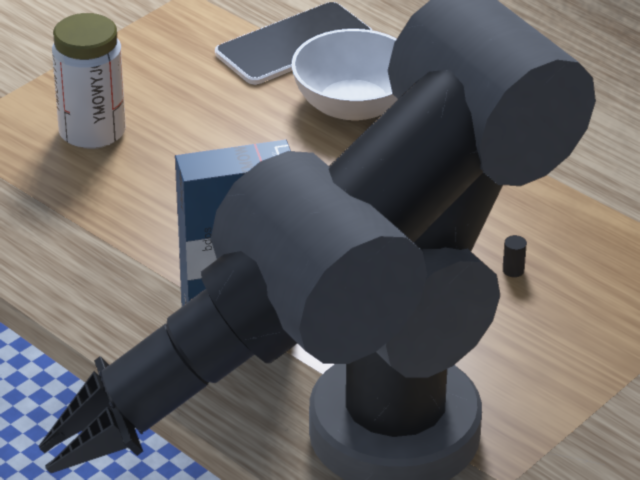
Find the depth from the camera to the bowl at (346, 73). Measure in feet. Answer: 7.0ft
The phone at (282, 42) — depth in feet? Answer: 7.1ft
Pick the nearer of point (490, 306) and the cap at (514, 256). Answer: Point (490, 306)
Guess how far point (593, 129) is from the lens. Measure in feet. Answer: 6.8ft
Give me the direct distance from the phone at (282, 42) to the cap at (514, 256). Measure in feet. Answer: 1.3ft
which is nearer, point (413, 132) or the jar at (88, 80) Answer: Point (413, 132)
